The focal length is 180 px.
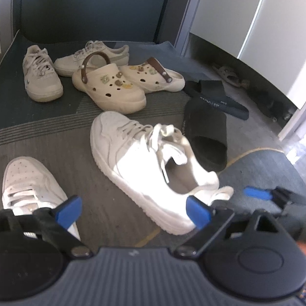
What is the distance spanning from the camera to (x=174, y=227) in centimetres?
26.8

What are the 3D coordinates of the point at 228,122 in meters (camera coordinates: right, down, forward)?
(0.266, -0.106, 0.597)

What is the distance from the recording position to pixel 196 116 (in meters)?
0.457

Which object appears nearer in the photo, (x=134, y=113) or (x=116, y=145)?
(x=116, y=145)

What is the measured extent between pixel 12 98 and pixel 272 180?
831 millimetres

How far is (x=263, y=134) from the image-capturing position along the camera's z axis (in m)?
0.634

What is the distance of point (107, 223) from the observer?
0.276 m

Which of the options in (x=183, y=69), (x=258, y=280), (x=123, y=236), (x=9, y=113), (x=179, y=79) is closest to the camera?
(x=258, y=280)

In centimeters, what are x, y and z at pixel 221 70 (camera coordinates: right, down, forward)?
(42.0, -49.1, 95.9)

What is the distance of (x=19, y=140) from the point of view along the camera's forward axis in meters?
0.327

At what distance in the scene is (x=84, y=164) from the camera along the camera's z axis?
0.338 m

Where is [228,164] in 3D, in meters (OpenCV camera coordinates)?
(0.202, 0.030, 0.453)

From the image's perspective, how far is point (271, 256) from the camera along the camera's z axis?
50mm

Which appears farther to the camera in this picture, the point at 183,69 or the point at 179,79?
the point at 183,69

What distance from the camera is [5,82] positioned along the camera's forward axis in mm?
446

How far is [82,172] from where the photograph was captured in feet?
1.065

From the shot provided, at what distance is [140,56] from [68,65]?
16.33 inches

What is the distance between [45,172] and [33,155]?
109 millimetres

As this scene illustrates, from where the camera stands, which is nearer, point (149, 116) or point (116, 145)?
point (116, 145)

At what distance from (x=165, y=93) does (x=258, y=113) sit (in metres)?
0.503

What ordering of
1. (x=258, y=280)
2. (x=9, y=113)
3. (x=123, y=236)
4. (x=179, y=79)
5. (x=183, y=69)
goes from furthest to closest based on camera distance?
1. (x=183, y=69)
2. (x=179, y=79)
3. (x=9, y=113)
4. (x=123, y=236)
5. (x=258, y=280)

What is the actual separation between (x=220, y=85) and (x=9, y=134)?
0.698 metres

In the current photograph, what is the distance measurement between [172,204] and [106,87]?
335 millimetres
